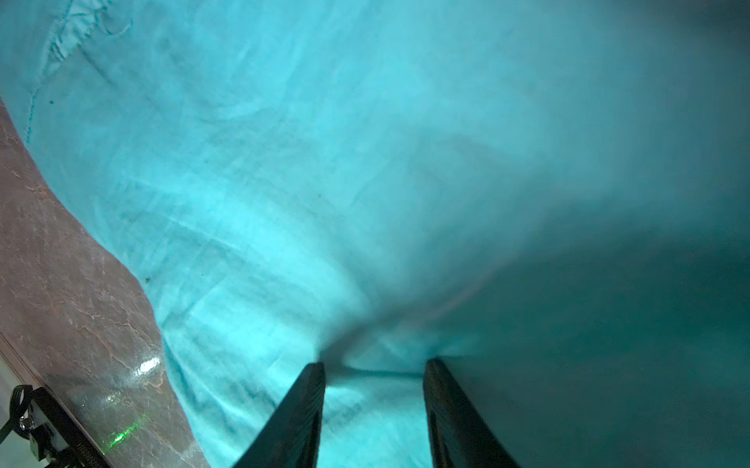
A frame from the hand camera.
From the wrist camera view, how far is the teal cloth near [284, 161] from the fingertips?
A) 4.5 cm
B) 2.5 cm
C) 8.0 cm
D) 1.4 cm
Answer: C
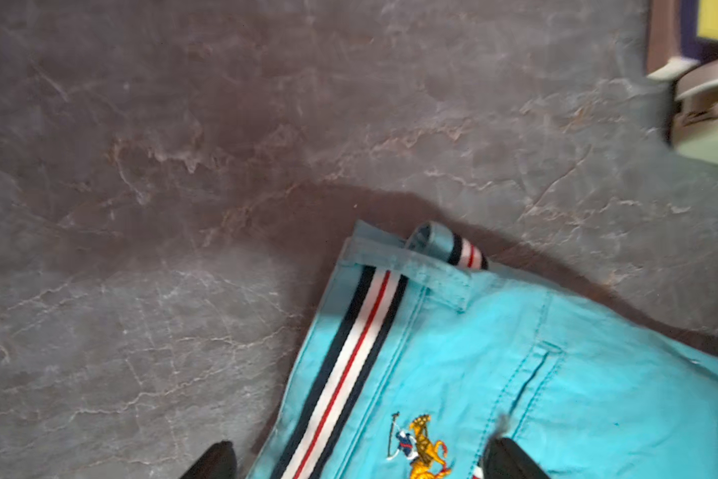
From the wrist camera view, how far is the teal pants near [562, 409] from the fingertips?
A) 7.6 cm
B) 11.2 cm
Answer: B
